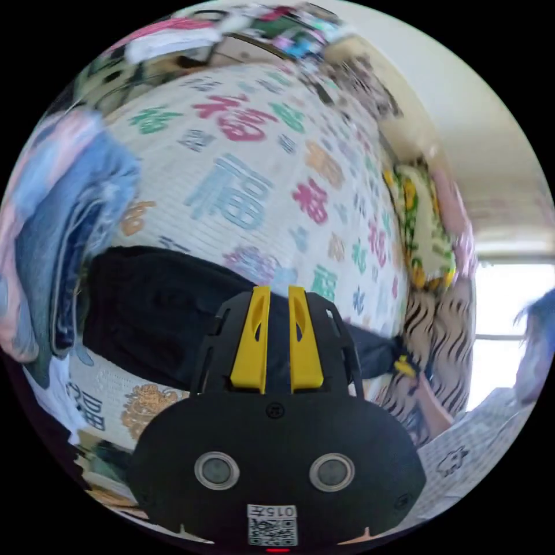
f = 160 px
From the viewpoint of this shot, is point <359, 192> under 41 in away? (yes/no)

Yes

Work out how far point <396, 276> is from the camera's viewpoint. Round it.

34 in

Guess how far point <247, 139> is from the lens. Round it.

12 in

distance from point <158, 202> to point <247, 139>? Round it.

11 in

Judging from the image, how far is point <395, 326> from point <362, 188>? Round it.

34 in

